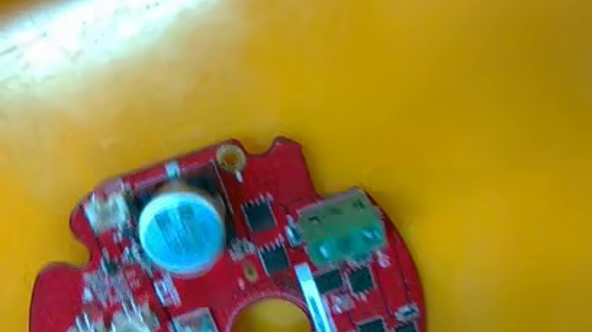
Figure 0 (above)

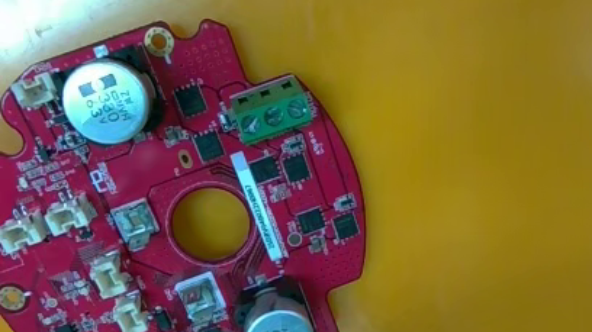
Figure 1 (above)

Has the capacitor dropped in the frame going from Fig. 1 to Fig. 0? yes
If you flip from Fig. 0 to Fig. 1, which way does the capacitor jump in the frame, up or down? up
